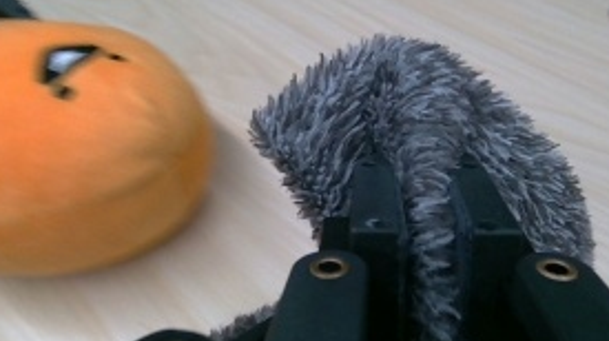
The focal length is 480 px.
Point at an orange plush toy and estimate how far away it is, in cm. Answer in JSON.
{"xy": [40, 149], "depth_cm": 17.4}
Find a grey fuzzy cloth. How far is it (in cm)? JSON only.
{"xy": [417, 100], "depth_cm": 13.0}
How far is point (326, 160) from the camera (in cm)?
12.4
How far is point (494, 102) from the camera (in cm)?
14.6
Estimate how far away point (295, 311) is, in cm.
6.3
